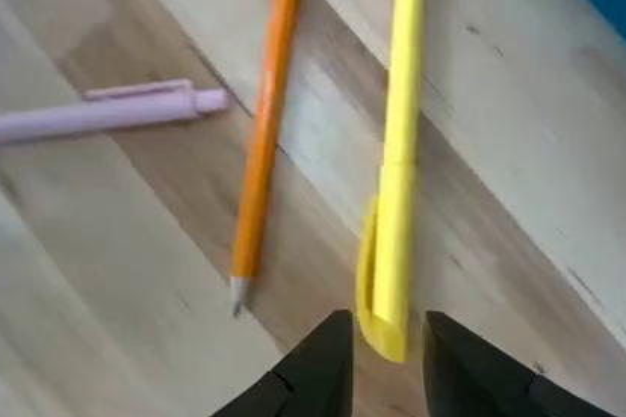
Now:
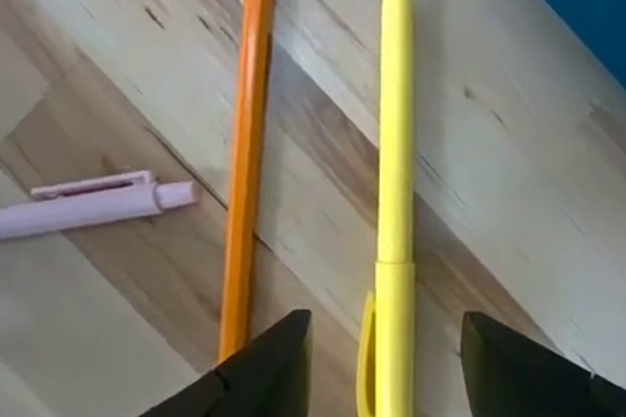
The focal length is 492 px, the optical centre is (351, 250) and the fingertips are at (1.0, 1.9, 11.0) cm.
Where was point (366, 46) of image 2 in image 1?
out of view
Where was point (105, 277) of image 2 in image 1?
[140, 173]
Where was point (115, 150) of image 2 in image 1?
[162, 65]
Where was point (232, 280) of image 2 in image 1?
[251, 179]
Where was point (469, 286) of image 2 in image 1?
[465, 195]
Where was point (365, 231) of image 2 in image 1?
[373, 144]
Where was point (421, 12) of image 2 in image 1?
out of view
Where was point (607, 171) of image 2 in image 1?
[597, 102]
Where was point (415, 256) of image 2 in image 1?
[418, 161]
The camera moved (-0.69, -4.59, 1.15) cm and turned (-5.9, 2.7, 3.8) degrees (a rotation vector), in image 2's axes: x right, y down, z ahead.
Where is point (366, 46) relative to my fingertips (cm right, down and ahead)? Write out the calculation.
In image 1: out of view, so can't triangulate
Depth by eye ≈ 14.0 cm
Right of the camera = (x − centre x) × depth / focal length = (366 − 351) × 14.0 / 492 = 0.4 cm
Down from the camera = (y − centre y) × depth / focal length = (46 − 250) × 14.0 / 492 = -5.8 cm
From the fingertips = (right, down, depth) − fingertips = (0.4, -5.8, 14.0) − (1.0, 1.9, 11.0) = (-0.6, -7.7, 3.0) cm
Between the fingers? no
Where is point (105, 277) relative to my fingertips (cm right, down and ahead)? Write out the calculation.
In image 1: (140, 173)
Lens distortion: small
Without the rotation = (140, 173) rotated by (5.9, -2.7, -3.8) degrees = (101, 133)
Shift in y = 133 − 277 = -144 px
Pixels from centre = 133 − 250 = -117 px
Depth = (focal length × move down − pixels from centre × move ahead) / shift = (492 × (-4.59) − (-117) × 1.15) / (-144) = (-2258.28 − (-134.55)) / (-144) = -2123.73 / (-144) = 14.7 cm
Right of the camera = (x − centre x) × depth / focal length = (105 − 351) × 14.7 / 492 = -7.3 cm
Down from the camera = (y − centre y) × depth / focal length = (277 − 250) × 14.7 / 492 = 0.8 cm
From the fingertips = (right, down, depth) − fingertips = (-7.3, 0.8, 14.7) − (1.0, 1.9, 11.0) = (-8.3, -1.1, 3.7) cm
Between the fingers? no
